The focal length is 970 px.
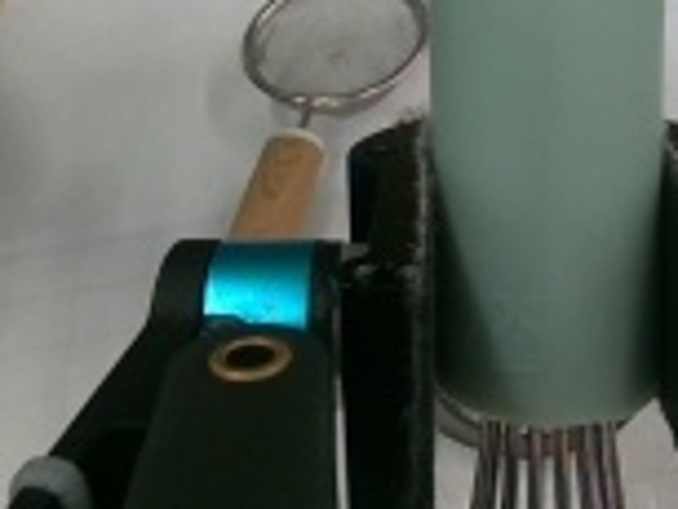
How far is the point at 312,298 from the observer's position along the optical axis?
7.5 cm

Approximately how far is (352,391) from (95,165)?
0.298 metres

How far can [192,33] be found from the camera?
40.3 cm

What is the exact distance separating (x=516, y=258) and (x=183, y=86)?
31.3 centimetres

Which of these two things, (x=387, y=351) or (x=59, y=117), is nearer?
(x=387, y=351)

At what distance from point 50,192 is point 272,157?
9.2cm

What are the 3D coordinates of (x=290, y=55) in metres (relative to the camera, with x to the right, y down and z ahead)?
(-0.019, -0.080, 0.384)

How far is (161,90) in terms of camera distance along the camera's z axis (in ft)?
1.251

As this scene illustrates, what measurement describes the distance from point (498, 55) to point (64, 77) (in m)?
0.348

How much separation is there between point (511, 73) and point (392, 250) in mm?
17

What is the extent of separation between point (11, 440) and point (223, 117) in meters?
0.138

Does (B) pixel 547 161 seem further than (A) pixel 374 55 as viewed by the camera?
No

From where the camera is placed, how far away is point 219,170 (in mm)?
346

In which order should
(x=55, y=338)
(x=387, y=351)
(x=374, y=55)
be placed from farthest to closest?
(x=374, y=55), (x=55, y=338), (x=387, y=351)

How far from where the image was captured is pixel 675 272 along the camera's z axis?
3.30 inches

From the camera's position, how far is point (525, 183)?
8.0cm

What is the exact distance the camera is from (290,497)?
5.5 centimetres

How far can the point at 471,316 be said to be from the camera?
89 millimetres

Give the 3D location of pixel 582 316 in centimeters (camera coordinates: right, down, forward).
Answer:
(2.2, 0.6, 8.5)

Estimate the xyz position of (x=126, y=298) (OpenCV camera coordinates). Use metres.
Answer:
(-0.066, 0.013, 0.315)

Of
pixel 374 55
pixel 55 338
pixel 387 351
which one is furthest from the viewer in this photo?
pixel 374 55

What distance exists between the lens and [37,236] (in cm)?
33.9
